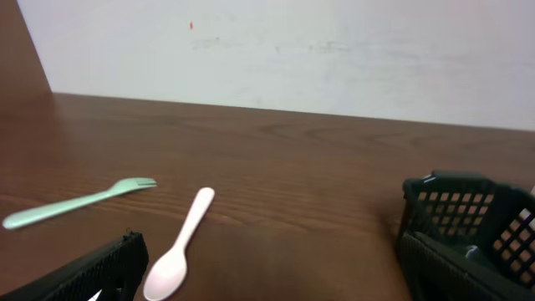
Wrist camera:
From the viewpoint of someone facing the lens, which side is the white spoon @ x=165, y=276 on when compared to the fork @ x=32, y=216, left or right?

Left

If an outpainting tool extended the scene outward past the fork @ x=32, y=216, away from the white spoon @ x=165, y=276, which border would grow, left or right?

Left

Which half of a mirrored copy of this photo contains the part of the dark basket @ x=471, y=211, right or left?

Left

